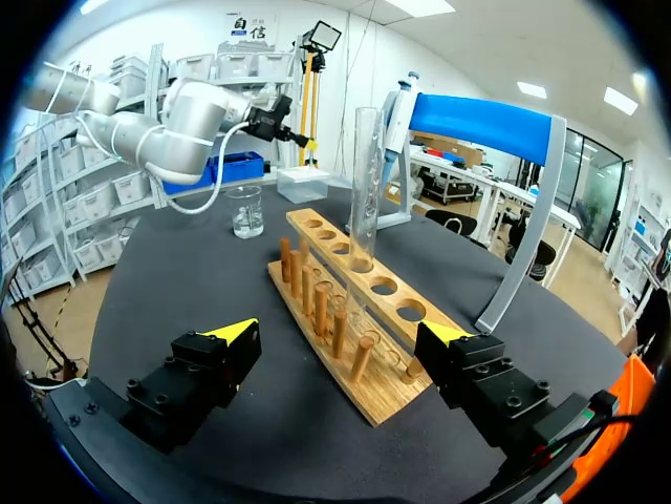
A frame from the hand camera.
What depth does the camera see the tube @ (367, 177) at?
a. 142 millimetres b. 274 millimetres
a
What depth does the camera see point (519, 228) at?
a. 2187 millimetres b. 1165 millimetres c. 7711 millimetres d. 4107 millimetres
a
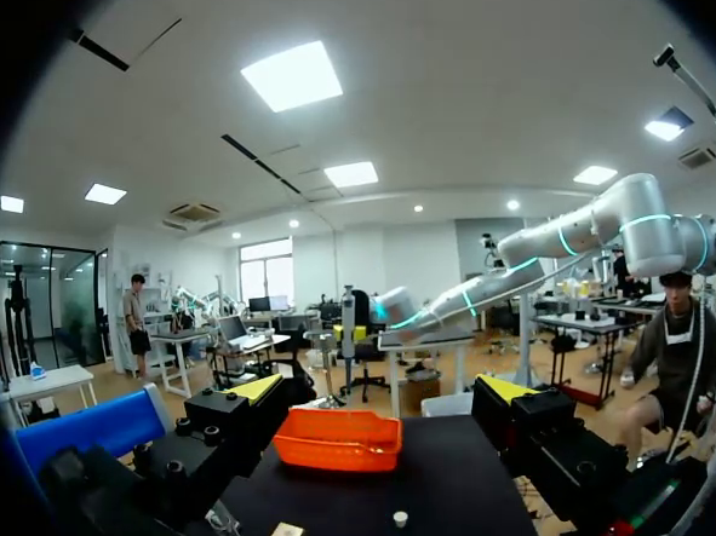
What depth does the camera see point (516, 317) at?
a. 13878 millimetres b. 27028 millimetres c. 7126 millimetres d. 3659 millimetres
d
What depth does the camera see point (400, 313) at?
a. 1179 millimetres b. 736 millimetres
b
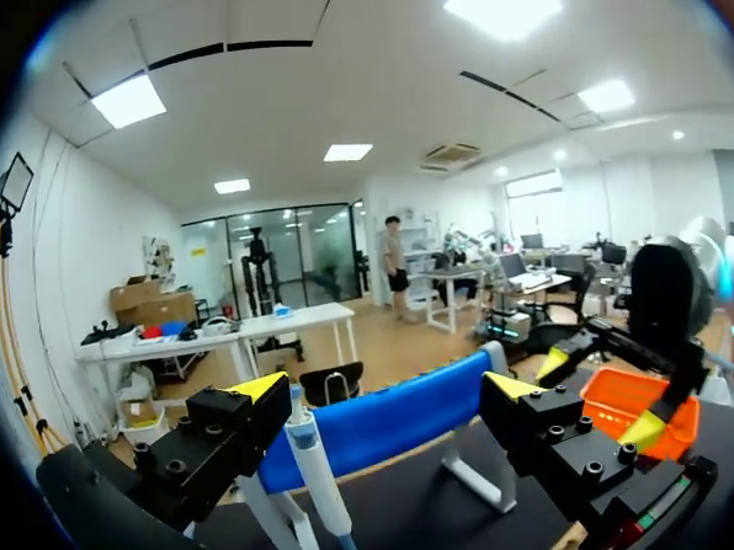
What depth does the camera see the slim white pipette @ (312, 471) at?
a. 150 millimetres b. 635 millimetres c. 393 millimetres d. 243 millimetres
a
What depth does the camera see point (346, 294) at?
a. 6063 millimetres b. 20888 millimetres c. 3267 millimetres d. 11254 millimetres
a
